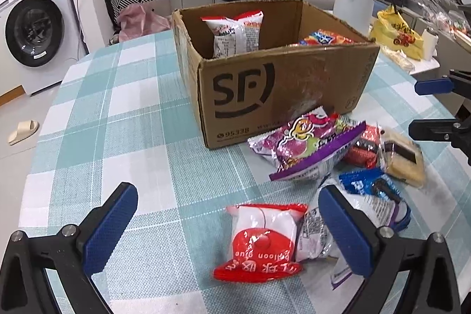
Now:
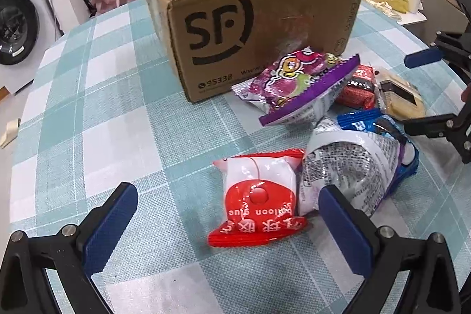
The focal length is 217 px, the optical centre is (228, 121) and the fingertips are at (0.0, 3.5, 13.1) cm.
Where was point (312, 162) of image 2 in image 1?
[312, 218]
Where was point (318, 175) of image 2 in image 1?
[316, 230]
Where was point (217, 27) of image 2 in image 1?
[241, 87]
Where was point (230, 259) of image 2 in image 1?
[229, 292]
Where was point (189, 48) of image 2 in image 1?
[213, 103]
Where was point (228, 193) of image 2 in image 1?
[236, 236]
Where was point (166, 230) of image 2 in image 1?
[174, 261]
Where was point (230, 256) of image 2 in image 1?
[229, 289]
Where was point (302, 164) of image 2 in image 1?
[304, 217]
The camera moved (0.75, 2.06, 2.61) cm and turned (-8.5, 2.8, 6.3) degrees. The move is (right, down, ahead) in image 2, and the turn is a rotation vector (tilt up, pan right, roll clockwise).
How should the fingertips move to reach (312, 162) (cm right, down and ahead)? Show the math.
In image 1: (312, 218)
Lens distortion: too large to triangulate
Depth by eye: about 16.0 cm
Right of the camera: about 6.6 cm
Down from the camera: about 3.2 cm
Offset = (right, down, depth) - fingertips = (6.6, 3.2, 16.0) - (0.0, 3.5, 13.1) = (6.6, -0.3, 2.9) cm
Between the fingers? no
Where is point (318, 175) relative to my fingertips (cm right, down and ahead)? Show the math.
In image 1: (316, 230)
Lens distortion: too large to triangulate
Depth by eye: about 15.3 cm
Right of the camera: about 6.9 cm
Down from the camera: about 4.2 cm
Offset = (right, down, depth) - fingertips = (6.9, 4.2, 15.3) - (0.0, 3.5, 13.1) = (6.9, 0.7, 2.2) cm
Between the fingers? no
